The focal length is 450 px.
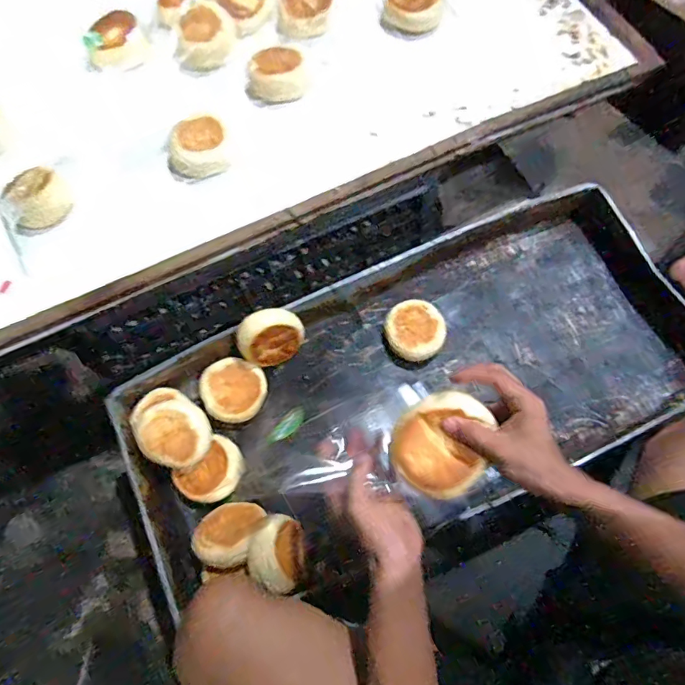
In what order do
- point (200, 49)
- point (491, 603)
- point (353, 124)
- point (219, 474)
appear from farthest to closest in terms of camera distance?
point (200, 49)
point (353, 124)
point (219, 474)
point (491, 603)

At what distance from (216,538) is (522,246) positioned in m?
0.66

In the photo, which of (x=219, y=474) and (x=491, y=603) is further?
(x=219, y=474)

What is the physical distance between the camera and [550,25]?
2.657ft

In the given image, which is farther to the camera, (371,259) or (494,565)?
(371,259)

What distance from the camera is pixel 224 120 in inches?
29.30

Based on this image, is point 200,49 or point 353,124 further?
point 200,49

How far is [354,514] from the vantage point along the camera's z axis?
14.64 inches

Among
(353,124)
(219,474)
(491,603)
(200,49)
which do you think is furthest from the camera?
(200,49)

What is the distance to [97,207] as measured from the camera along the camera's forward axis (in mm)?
701

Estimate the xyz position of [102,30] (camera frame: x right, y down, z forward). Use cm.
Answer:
(-38.0, -48.9, 81.2)

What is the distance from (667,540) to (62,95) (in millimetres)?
976

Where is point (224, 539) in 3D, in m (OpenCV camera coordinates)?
(-0.153, 0.261, 0.571)

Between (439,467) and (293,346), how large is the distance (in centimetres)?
36.2

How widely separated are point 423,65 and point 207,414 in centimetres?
64.7

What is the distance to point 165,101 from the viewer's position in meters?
0.76

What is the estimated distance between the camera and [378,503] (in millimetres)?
380

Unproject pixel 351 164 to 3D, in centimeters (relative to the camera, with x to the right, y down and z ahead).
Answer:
(1.6, -25.2, 69.4)

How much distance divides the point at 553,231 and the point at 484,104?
0.23m

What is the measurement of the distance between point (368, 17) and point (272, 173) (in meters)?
0.34

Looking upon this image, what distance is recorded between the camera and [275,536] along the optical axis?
53.5 cm

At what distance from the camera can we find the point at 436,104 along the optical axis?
0.72 m

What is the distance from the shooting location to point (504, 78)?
741mm
